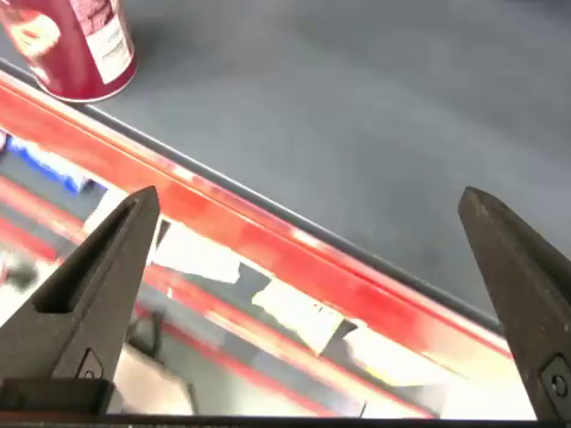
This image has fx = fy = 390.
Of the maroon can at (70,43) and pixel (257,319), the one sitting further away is pixel (257,319).
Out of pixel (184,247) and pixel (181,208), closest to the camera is pixel (181,208).
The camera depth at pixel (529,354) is 3.5 in.
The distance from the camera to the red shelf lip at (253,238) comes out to 9.7 in.
